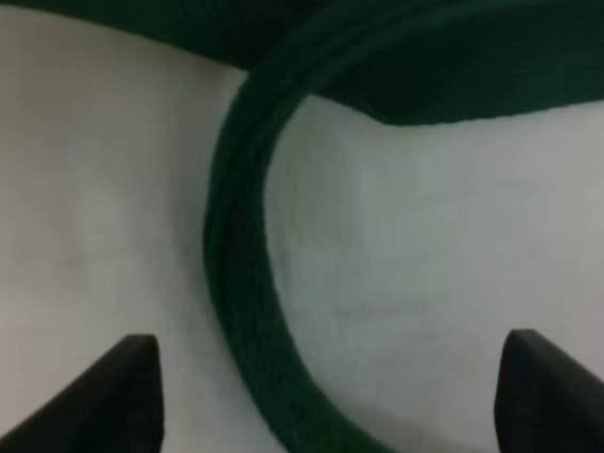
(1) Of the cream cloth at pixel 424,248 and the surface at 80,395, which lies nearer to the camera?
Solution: surface at 80,395
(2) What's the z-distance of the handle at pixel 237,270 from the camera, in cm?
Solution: 16.5
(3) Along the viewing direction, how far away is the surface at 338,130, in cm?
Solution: 15.9
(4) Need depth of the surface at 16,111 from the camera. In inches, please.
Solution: 6.4
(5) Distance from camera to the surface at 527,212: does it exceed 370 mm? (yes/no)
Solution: no
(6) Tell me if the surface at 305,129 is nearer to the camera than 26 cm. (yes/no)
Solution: yes
